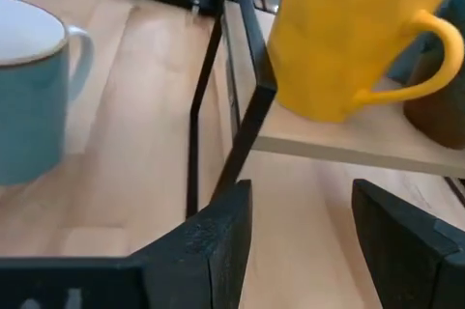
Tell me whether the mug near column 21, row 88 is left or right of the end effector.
Left, I think.
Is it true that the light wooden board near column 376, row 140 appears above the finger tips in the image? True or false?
True.
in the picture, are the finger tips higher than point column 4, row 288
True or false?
True.
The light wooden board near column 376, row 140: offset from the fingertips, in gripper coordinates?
Move the gripper 5.8cm right, 2.2cm down and 10.4cm forward.
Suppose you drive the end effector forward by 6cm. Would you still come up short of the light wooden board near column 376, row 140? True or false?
True
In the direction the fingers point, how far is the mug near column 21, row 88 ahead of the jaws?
Approximately 11.0cm.
